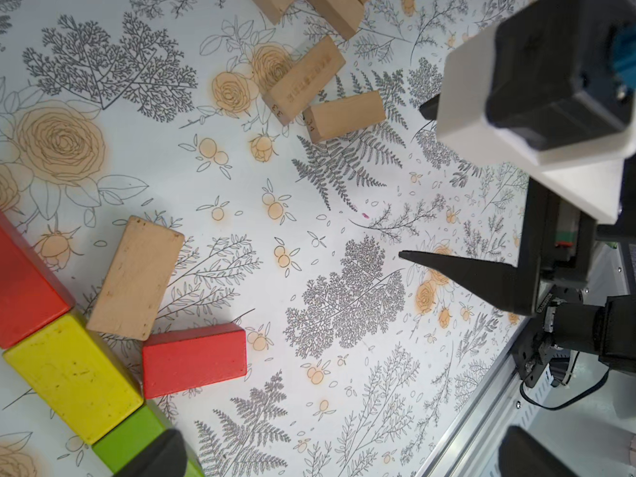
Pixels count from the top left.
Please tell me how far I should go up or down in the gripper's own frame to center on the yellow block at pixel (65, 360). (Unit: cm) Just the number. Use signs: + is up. -2.6
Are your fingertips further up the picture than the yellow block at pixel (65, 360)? Nope.
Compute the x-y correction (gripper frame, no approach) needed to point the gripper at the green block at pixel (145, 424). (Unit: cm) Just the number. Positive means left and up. [10.6, -6.8]
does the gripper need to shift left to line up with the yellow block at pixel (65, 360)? Yep.
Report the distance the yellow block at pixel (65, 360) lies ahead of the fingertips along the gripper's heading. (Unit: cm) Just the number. 5.9
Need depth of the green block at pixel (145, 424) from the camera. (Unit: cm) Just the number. 17.8
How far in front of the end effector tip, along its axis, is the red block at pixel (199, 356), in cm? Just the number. 8.6
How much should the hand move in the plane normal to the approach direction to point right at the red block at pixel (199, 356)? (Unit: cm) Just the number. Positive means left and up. [8.3, -4.8]
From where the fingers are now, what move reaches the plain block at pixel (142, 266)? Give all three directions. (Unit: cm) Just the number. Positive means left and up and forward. [10.7, 0.5, 9.4]
